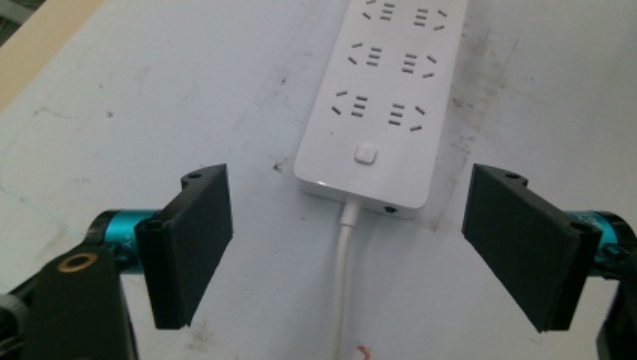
pixel (17, 198) observed depth = 25.5 cm.
pixel (424, 74) observed depth = 22.5 cm.
pixel (206, 32) observed depth = 29.2 cm.
pixel (56, 65) observed depth = 29.6 cm.
pixel (217, 303) observed depth = 21.6 cm.
